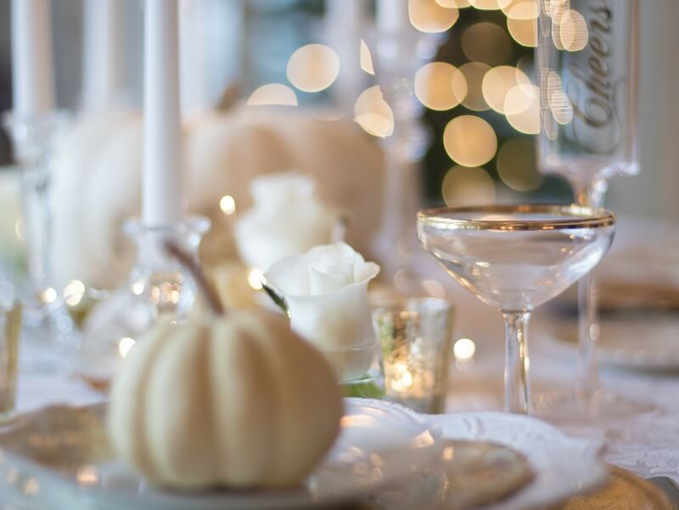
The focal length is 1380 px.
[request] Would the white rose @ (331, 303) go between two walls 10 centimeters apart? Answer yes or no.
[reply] yes
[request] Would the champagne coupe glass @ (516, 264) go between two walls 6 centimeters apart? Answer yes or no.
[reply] no
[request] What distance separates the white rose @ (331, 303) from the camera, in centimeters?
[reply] 73.2 centimeters
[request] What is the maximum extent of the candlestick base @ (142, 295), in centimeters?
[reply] 12.2 centimeters
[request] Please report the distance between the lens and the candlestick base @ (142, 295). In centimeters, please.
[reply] 87.9 centimeters
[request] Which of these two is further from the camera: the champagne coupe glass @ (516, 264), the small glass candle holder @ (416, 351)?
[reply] the small glass candle holder
